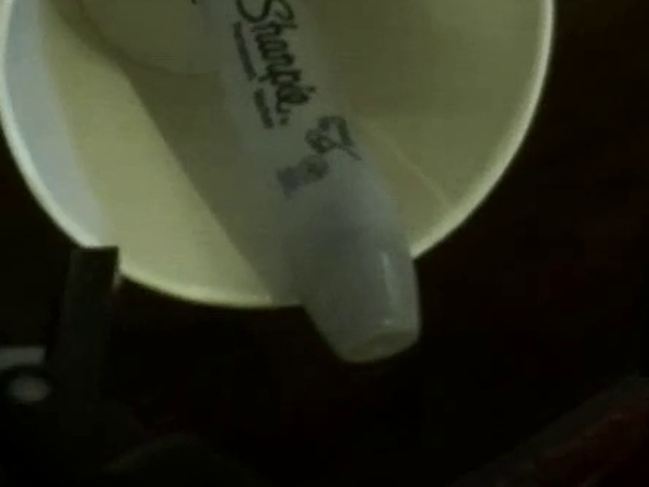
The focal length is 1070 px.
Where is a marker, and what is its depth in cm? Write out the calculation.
Location: (300, 138)
Edges: (229, 110), (331, 73)
Size in pixels = √((331 − 229)² + (110 − 73)²) = 109 px
True size ≈ 2.0 cm
Distance from the camera = focal length × true size / size in pixels = 1070 × 2.0 / 109 = 19.6 cm
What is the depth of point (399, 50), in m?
0.220
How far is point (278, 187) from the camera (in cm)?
18.4
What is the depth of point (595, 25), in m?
0.294
